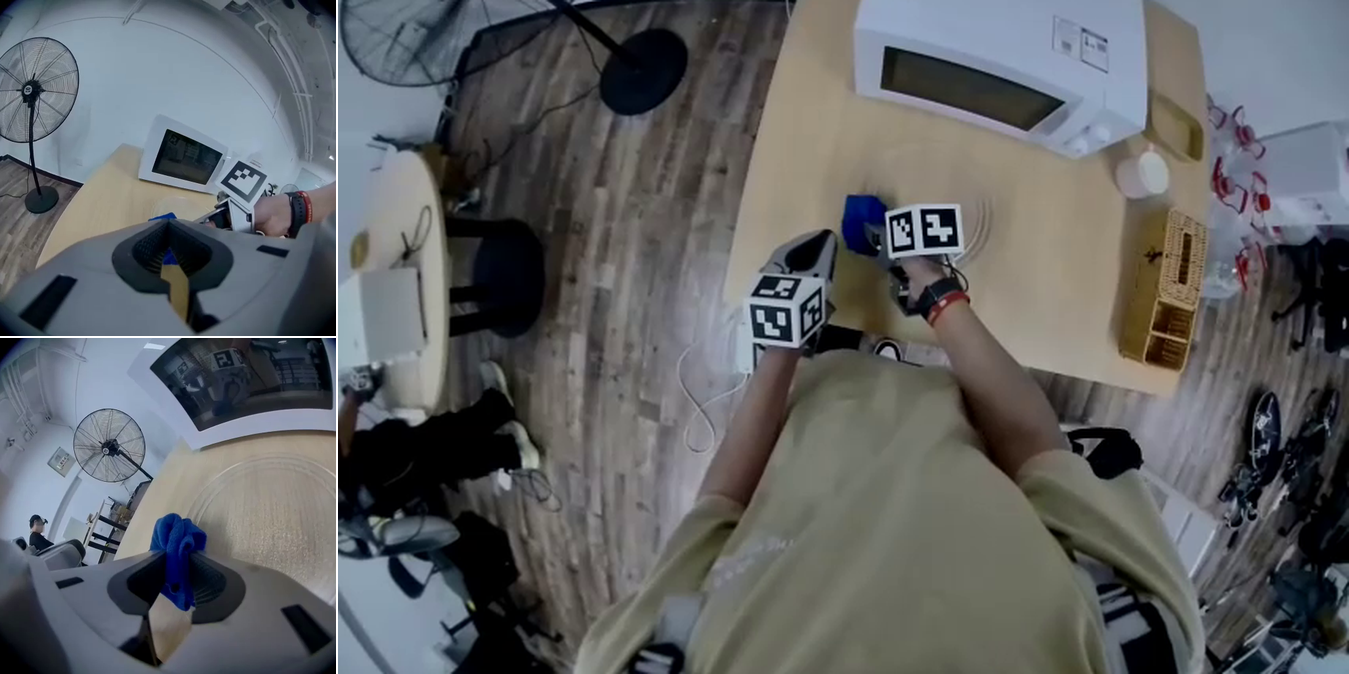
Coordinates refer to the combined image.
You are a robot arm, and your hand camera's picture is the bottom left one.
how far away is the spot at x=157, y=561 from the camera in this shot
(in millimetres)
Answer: About 85 millimetres
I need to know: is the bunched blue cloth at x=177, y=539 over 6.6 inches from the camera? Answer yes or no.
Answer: No
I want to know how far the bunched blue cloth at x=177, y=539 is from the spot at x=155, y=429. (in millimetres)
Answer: About 1306 millimetres
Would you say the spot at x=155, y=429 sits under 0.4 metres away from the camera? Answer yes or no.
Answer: No
